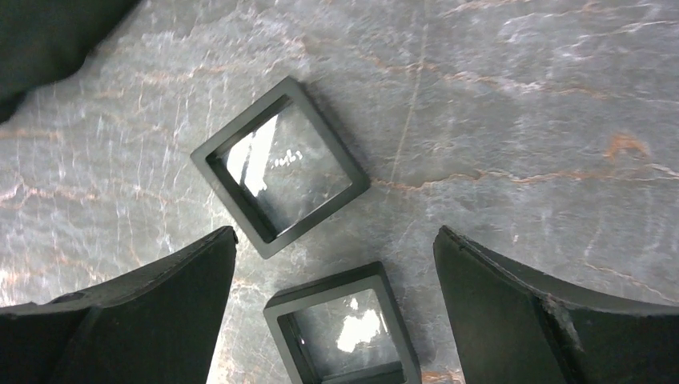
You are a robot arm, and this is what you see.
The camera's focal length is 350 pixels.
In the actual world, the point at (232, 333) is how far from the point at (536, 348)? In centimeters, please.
Just about 19.1 cm.

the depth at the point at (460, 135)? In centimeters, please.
That's 18.0 cm.

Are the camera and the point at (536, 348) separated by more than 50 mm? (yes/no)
yes

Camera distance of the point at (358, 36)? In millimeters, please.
That's 180 mm.

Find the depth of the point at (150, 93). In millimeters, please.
The camera is 203 mm from the point at (150, 93).

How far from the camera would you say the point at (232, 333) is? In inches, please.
Roughly 8.6 in.

